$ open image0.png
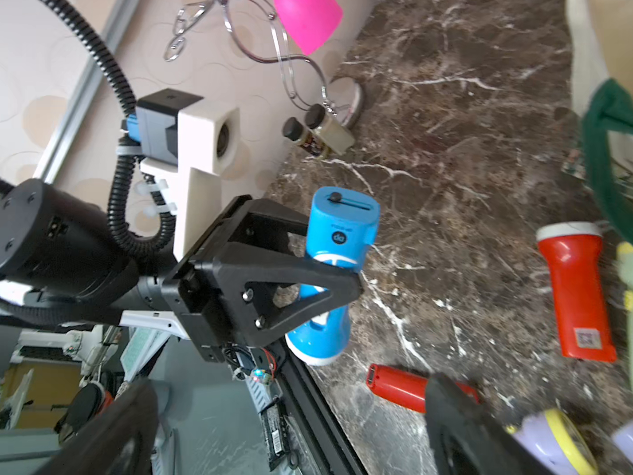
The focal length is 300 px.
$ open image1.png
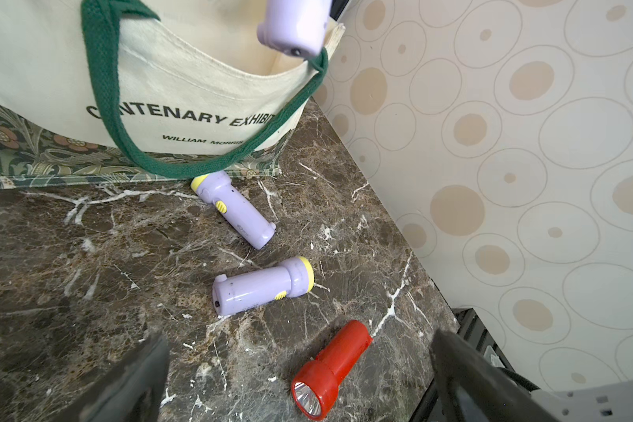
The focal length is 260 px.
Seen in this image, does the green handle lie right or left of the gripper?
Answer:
left
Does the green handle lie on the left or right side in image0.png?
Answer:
right
